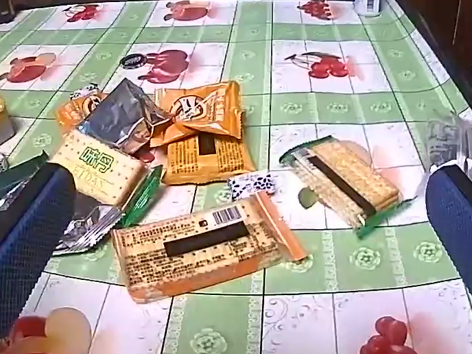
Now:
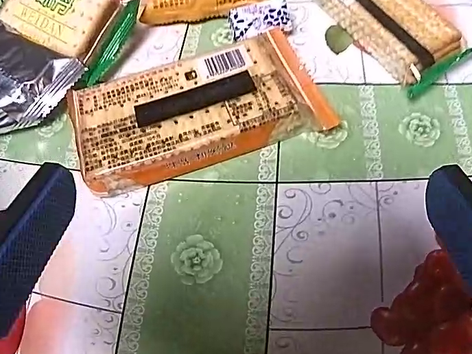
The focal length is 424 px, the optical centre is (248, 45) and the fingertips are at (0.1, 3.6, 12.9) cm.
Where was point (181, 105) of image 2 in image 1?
[197, 243]
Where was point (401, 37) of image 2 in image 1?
[352, 196]
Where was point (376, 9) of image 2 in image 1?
[335, 176]
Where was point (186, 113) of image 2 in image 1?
[201, 248]
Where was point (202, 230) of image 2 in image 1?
[212, 325]
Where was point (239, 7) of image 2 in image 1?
[236, 175]
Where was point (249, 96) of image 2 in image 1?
[244, 238]
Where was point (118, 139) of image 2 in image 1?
[153, 264]
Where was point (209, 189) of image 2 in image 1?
[216, 299]
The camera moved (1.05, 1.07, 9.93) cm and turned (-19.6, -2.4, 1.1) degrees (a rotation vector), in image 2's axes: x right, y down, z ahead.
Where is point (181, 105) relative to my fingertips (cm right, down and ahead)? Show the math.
Match in image 1: (197, 243)
Lens distortion: too large to triangulate
Estimated depth ≈ 19.9 cm
Right of the camera = (x − centre x) × depth / focal length = (181 − 248) × 19.9 / 424 = -3.1 cm
Down from the camera = (y − centre y) × depth / focal length = (105 − 45) × 19.9 / 424 = 2.8 cm
Offset = (right, down, depth) − fingertips = (-3.1, 2.8, 19.9) − (0.1, 3.6, 12.9) = (-3.2, -0.8, 7.0) cm
Between the fingers? no
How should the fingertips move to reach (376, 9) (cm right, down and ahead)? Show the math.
Match in image 1: (335, 176)
Lens distortion: small
Without the rotation = (335, 176) rotated by (19.6, 2.4, -1.1) degrees = (351, 26)
Shift in x = 351 − 376 = -25 px
Pixels from centre = 351 − 248 = 103 px
Depth = (focal length × move right − pixels from centre × move ahead) / shift = (424 × 1.05 − 103 × 9.93) / (-25) = (445.2 − 1022.79) / (-25) = -577.59 / (-25) = 23.1 cm
Right of the camera ≈ 7.2 cm
Down from the camera ≈ -2.0 cm
Offset = (right, down, depth) − fingertips = (7.2, -2.0, 23.1) − (0.1, 3.6, 12.9) = (7.1, -5.6, 10.2) cm
Between the fingers? no
